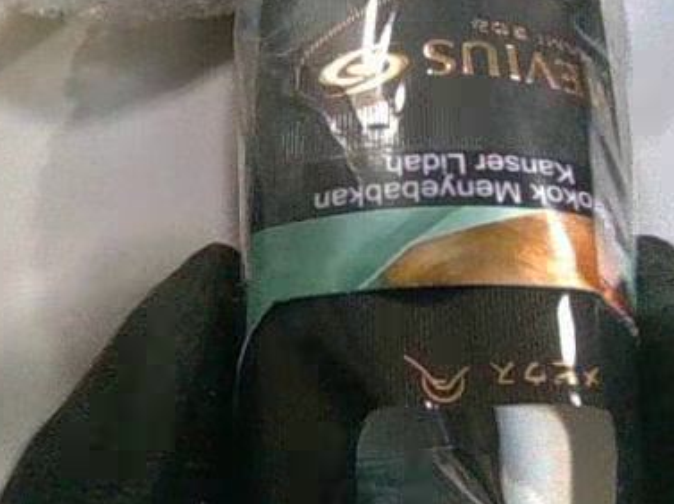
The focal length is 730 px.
> Find a cigarette pack and give the pixel.
(437, 260)
> how far away is the point at (168, 386) from the camera in this shot
In meters, please. Number only.
0.072
